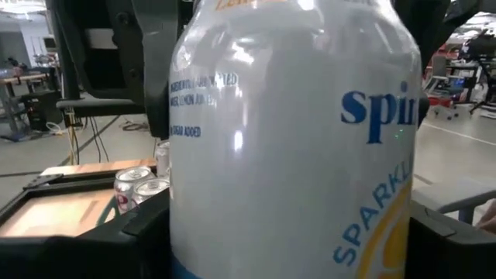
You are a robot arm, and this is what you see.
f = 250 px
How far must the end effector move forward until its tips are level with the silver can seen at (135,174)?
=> 27.1 centimetres
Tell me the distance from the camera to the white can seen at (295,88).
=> 5.1 centimetres
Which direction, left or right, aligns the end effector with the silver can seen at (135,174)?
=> Left
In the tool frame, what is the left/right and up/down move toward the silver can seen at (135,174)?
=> 20.0 centimetres to the left, then 13.6 centimetres down
